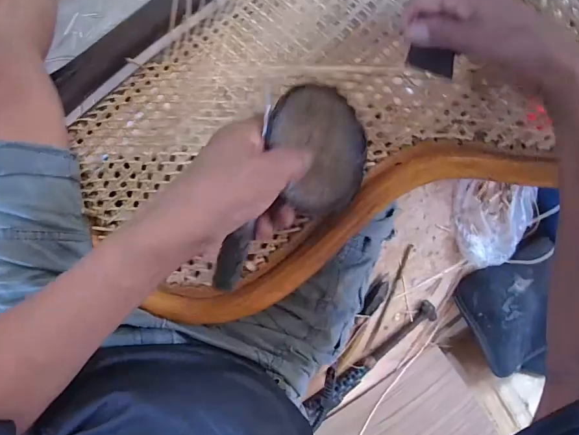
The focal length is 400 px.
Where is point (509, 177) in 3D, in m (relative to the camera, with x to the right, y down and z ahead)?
(0.222, -0.044, 0.353)

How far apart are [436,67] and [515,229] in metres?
0.381

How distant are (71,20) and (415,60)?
548 mm

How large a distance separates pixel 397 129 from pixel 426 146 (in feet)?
0.102

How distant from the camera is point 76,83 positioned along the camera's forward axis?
1.174 ft

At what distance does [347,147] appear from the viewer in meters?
0.318

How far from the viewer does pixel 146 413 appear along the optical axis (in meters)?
0.235

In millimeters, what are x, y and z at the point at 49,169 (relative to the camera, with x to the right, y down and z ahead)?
(-203, -46, 298)

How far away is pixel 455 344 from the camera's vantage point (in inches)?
26.83

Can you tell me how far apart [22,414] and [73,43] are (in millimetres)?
573

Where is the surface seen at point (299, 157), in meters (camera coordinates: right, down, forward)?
(0.007, -0.040, 0.269)

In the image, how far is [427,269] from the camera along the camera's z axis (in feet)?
1.893

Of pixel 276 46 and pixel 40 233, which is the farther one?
pixel 276 46

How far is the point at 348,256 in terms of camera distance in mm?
374

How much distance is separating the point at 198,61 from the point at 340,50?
0.456ft

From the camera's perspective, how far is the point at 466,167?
35.4 centimetres

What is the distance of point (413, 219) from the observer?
527mm

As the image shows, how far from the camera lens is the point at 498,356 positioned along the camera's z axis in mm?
553

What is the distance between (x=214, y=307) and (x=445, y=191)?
0.365 meters
